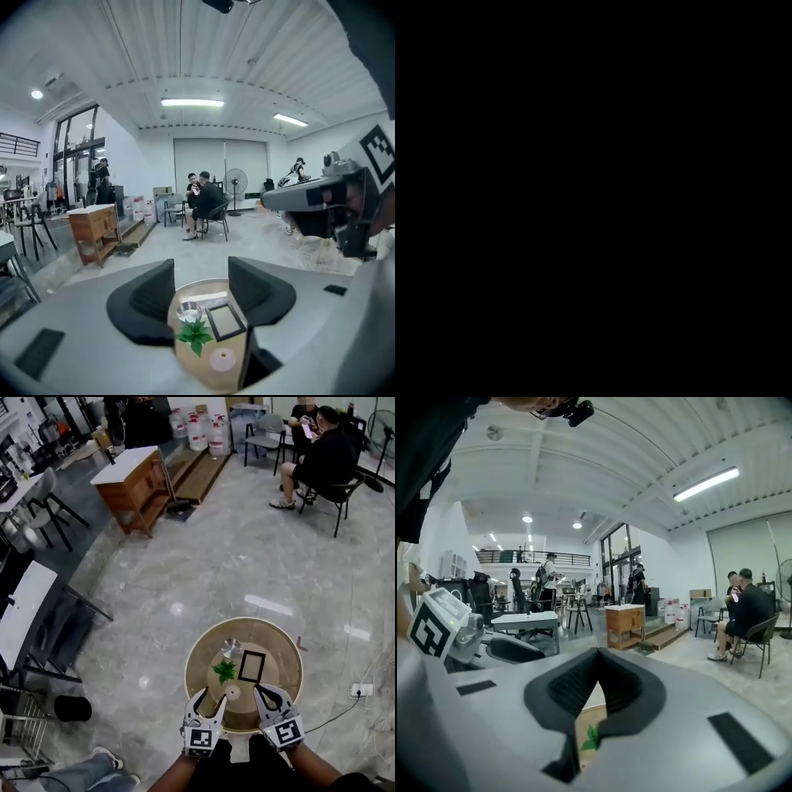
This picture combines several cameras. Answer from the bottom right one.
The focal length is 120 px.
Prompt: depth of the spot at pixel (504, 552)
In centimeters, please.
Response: 599.4 cm

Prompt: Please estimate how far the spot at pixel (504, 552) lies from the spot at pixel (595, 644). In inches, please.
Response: 303.8 in

